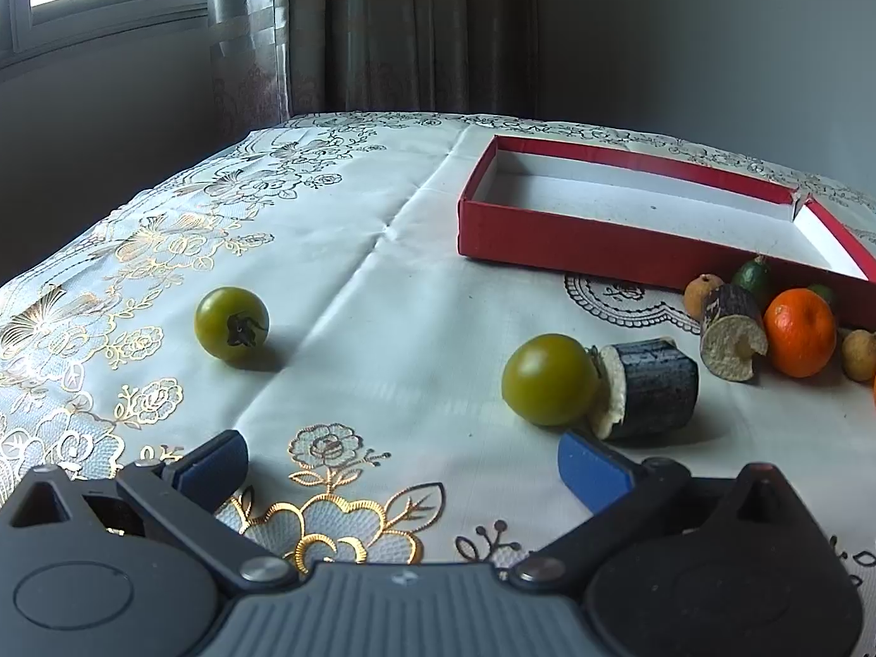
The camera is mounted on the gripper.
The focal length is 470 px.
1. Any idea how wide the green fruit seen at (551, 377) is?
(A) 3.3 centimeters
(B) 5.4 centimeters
A
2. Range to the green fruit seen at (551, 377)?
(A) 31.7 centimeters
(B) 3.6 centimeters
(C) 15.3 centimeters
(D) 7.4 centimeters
C
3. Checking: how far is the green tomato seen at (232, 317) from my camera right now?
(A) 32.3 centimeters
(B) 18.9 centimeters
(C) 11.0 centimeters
B
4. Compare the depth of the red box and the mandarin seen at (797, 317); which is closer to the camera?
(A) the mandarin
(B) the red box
A
